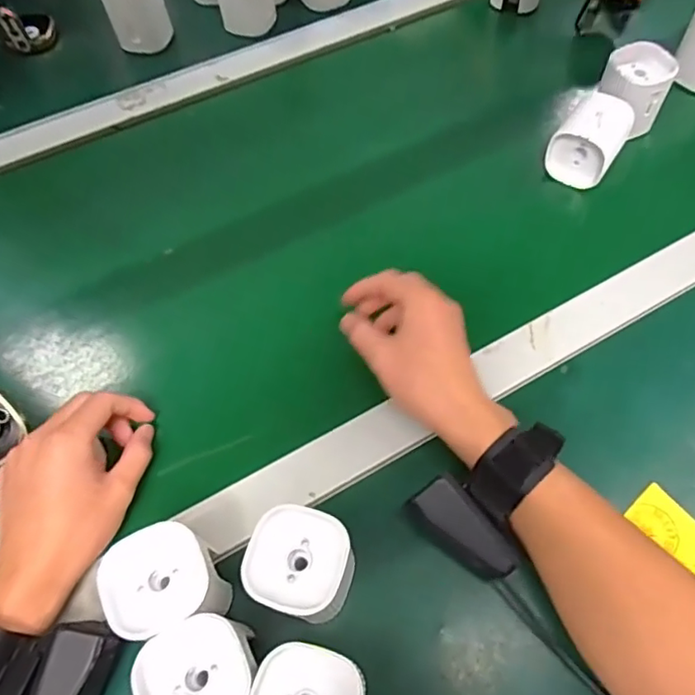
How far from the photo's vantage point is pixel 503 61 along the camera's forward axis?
682mm

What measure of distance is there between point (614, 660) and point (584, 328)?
0.24 meters

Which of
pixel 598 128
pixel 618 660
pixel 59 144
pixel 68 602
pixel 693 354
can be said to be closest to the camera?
pixel 618 660

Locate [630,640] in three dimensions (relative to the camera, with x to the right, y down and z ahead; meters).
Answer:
(0.152, 0.157, 0.292)

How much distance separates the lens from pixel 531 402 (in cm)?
42.1

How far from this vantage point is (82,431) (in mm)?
362

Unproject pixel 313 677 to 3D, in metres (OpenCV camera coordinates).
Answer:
(-0.017, 0.169, 0.285)

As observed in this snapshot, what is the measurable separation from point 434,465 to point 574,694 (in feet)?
0.52

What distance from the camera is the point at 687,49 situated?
57.3 cm

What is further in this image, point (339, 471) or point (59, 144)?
point (59, 144)

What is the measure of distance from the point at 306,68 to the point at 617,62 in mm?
327

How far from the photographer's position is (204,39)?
0.70 meters

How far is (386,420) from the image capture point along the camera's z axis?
1.340 ft

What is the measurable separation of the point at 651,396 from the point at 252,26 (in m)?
0.57

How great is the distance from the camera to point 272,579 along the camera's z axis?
1.011 feet

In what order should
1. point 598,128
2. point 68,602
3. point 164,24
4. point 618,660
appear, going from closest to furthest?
point 618,660
point 68,602
point 598,128
point 164,24

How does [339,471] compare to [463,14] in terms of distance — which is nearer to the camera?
[339,471]

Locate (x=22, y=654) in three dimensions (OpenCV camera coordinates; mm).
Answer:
(-177, 168, 313)

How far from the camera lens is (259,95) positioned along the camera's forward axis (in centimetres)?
63.9

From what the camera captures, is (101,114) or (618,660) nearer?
(618,660)

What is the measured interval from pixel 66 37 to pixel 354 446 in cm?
62.8

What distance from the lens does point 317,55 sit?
0.66 meters

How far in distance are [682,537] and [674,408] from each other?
103 millimetres
